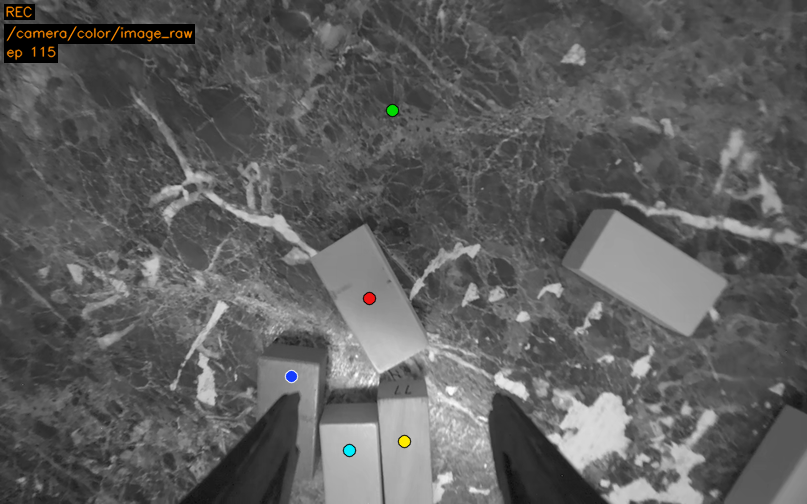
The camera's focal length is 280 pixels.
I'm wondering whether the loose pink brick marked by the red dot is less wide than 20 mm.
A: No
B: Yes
A: No
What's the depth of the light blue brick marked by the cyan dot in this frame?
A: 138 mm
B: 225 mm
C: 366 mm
A: 138 mm
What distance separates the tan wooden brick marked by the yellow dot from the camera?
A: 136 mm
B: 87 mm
A: 136 mm
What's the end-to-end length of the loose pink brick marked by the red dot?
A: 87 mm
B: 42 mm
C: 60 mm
C: 60 mm
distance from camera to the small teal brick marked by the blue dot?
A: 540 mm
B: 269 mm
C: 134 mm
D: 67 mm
C: 134 mm
